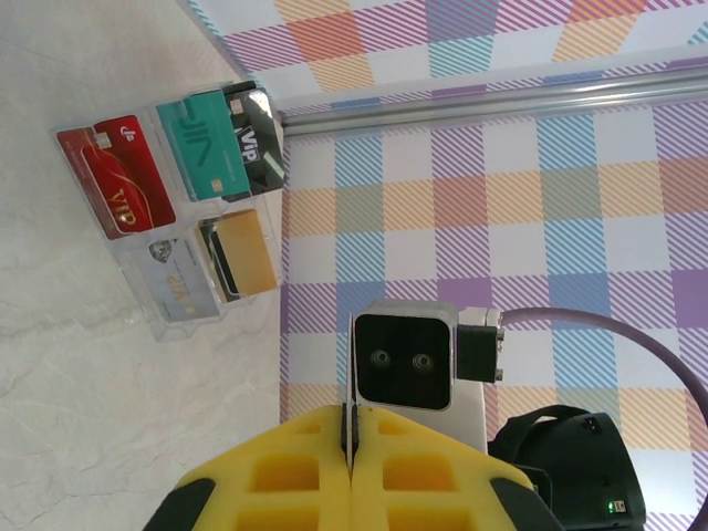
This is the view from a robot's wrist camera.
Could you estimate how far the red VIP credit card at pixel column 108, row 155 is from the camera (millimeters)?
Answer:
~318 mm.
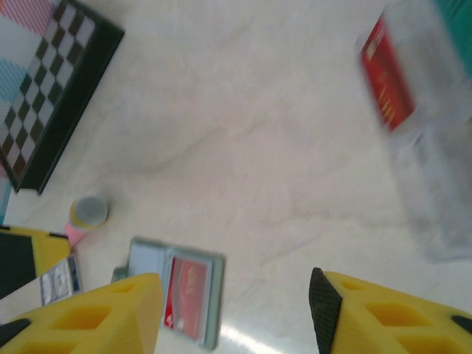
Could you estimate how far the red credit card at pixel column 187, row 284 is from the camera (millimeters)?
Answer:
~344 mm.
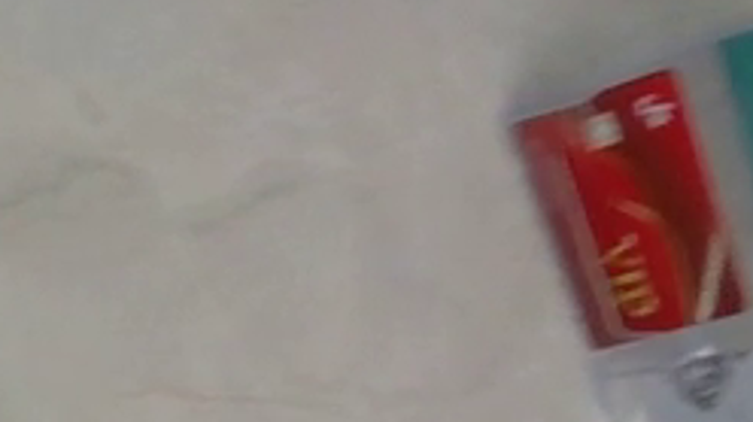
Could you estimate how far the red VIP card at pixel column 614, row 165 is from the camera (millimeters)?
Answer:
~398 mm.
